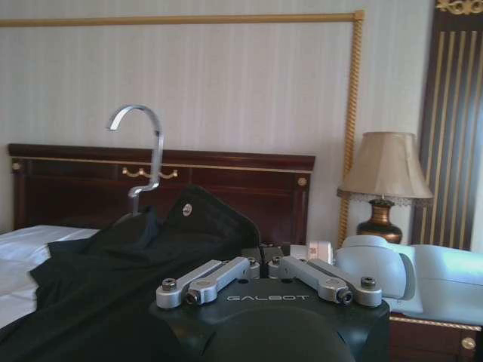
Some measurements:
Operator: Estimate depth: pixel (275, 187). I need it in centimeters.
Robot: 172.0 centimeters
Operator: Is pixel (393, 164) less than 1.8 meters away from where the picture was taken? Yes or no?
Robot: yes
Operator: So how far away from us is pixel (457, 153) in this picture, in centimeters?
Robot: 159.4 centimeters
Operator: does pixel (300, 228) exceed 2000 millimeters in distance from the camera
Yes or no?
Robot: no
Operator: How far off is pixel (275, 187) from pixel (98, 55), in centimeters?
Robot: 139.9 centimeters
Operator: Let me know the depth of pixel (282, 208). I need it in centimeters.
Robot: 172.5 centimeters
